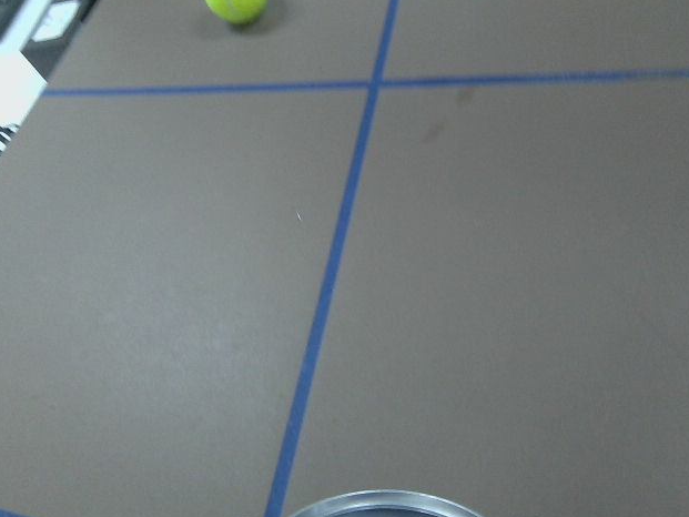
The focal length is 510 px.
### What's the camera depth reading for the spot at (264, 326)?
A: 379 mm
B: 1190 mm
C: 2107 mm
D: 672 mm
A

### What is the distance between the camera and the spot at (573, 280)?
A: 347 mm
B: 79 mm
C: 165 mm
A

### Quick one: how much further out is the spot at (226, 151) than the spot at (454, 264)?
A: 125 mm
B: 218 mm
A

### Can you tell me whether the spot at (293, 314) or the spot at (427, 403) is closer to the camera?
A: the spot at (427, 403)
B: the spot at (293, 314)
A

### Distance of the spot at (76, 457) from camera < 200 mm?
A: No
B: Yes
A

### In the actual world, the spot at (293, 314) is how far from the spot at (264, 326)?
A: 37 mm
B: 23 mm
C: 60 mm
B

